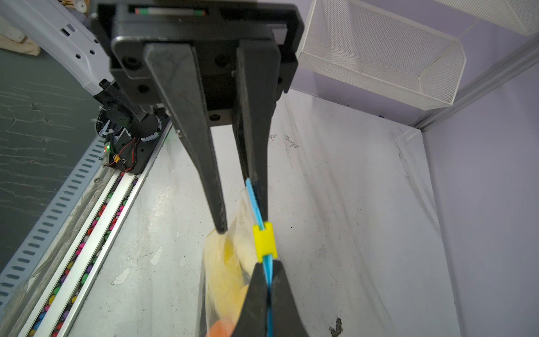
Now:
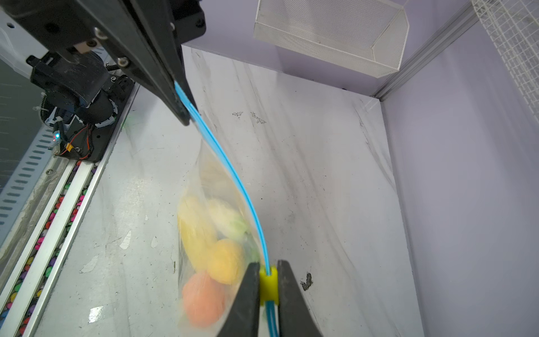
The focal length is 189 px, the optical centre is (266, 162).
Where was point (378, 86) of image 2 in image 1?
[420, 116]
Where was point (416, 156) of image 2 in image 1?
[466, 197]
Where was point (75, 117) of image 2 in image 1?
[124, 130]
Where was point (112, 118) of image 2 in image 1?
[156, 133]
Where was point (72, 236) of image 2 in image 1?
[109, 245]
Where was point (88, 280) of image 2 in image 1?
[118, 293]
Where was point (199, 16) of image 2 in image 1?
moved
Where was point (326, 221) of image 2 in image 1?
[359, 260]
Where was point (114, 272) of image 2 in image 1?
[143, 288]
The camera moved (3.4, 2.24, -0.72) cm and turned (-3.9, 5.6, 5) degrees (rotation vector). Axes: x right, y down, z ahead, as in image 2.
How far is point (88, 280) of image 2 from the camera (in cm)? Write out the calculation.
Same point in image 1: (118, 293)
Lens distortion: small, but non-square pixels can throw off triangulation
Depth by eye: about 30.8 cm
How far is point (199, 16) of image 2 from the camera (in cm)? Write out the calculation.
Same point in image 1: it moved, so can't triangulate
Depth by eye: about 14.5 cm
